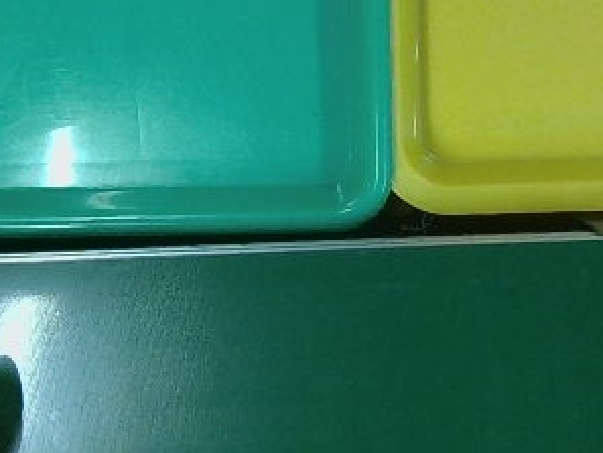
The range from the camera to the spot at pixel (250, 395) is 427 mm.
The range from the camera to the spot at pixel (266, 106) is 472 mm.
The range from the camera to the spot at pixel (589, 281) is 408 mm.
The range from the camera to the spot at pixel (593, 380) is 414 mm.
